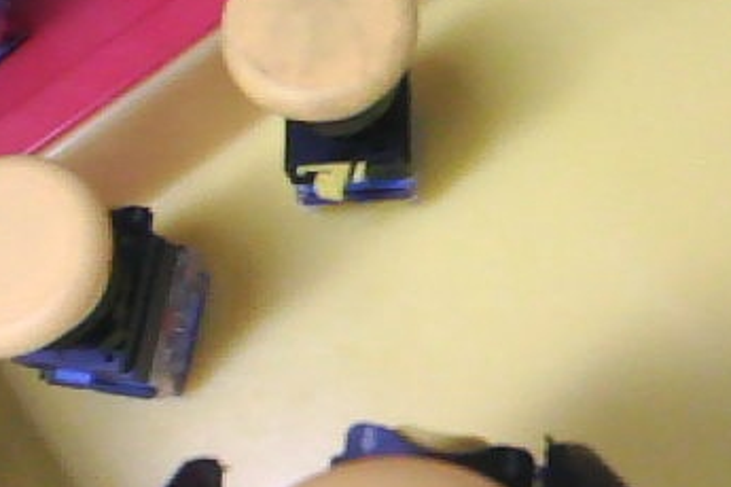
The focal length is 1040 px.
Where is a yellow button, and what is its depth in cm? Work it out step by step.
Position in the image: (9, 250)
Opposite edges: (9, 157), (9, 356)
Size in the image = 356 - 157 = 199 px
Real size: about 3.7 cm
Distance = focal length * real size / size in the image = 1040 * 3.7 / 199 = 19.3 cm
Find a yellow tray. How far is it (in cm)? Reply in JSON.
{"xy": [729, 240], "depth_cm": 25.4}
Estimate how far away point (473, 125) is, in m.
0.269
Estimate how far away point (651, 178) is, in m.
0.260
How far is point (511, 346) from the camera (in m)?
0.253
